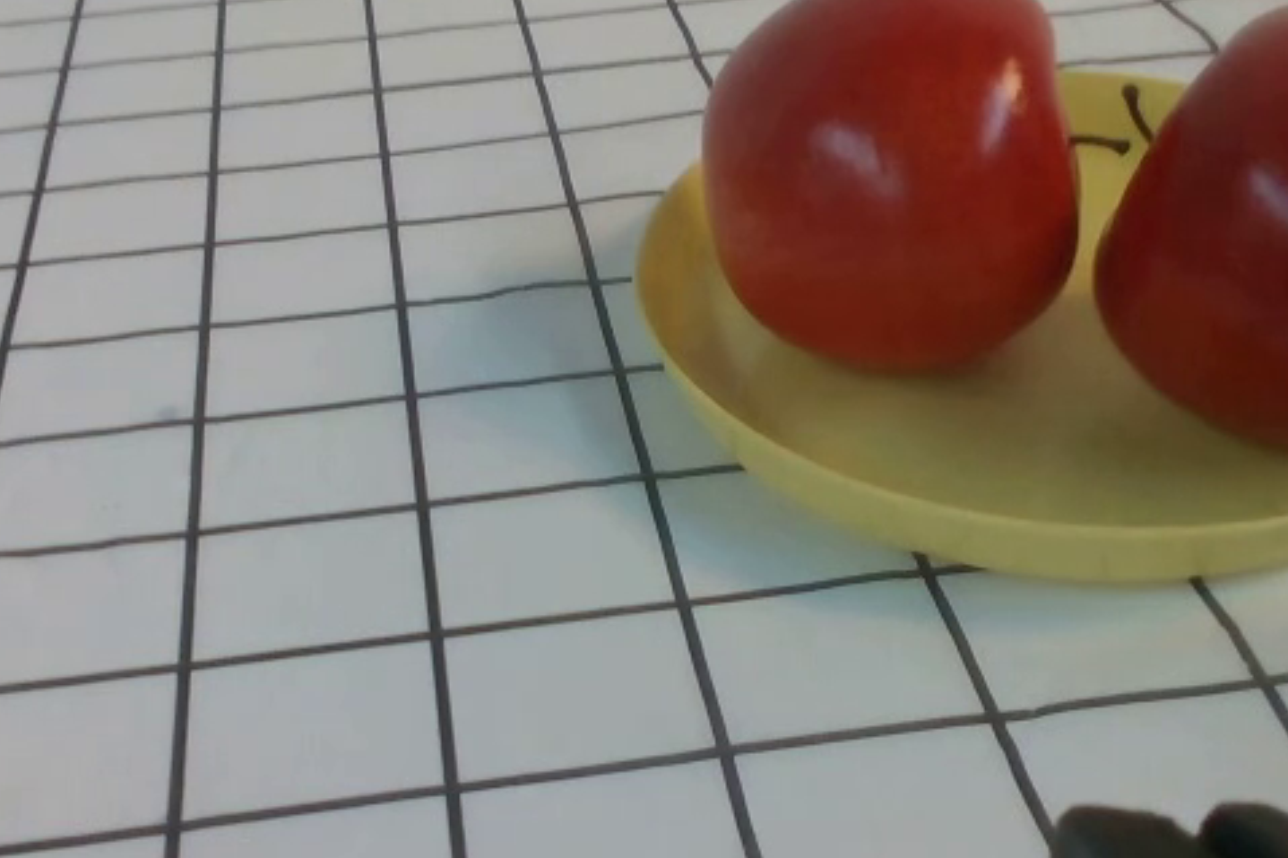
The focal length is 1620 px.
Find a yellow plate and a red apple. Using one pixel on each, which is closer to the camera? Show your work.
Yellow plate: at (1039, 461), depth ≈ 33.4 cm
Red apple: at (1262, 246), depth ≈ 29.2 cm
Comparison: 29.2 < 33.4
Answer: red apple
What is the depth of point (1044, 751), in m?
0.278
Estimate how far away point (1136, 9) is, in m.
0.491
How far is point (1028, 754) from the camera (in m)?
0.278
